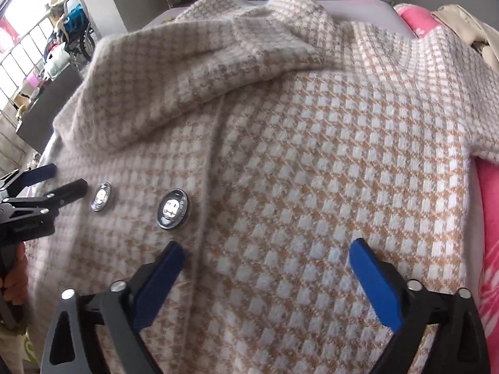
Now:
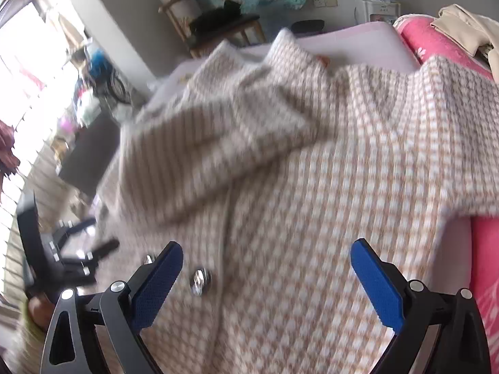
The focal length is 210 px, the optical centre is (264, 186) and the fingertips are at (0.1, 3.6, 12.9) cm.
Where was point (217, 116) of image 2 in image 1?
[214, 32]
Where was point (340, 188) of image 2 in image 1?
[357, 109]
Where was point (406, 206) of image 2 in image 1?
[428, 134]
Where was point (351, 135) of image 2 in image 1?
[360, 71]
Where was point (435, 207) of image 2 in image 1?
[456, 138]
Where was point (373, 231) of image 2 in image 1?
[399, 155]
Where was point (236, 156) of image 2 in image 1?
[236, 64]
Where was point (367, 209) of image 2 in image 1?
[389, 131]
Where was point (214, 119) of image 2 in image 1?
[211, 35]
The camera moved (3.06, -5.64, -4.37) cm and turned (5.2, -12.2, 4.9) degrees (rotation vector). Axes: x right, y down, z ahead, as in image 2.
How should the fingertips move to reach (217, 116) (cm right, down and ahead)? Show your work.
Match in image 1: (214, 32)
Lens distortion: too large to triangulate
Depth ≈ 23.8 cm
Right of the camera ≈ -5.7 cm
Down from the camera ≈ -8.5 cm
From the fingertips = (right, down, depth) - fingertips = (-5.7, -8.5, 23.8) - (0.1, 3.6, 12.9) = (-5.8, -12.1, 10.9) cm
Between the fingers? no
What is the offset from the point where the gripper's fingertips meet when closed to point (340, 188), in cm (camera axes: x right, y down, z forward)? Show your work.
Match in image 1: (357, 109)
Lens distortion: too large to triangulate
Depth ≈ 17.6 cm
Right of the camera ≈ 6.7 cm
Down from the camera ≈ 0.2 cm
From the fingertips = (right, down, depth) - fingertips = (6.7, 0.2, 17.6) - (0.1, 3.6, 12.9) = (6.6, -3.4, 4.7) cm
Between the fingers? no
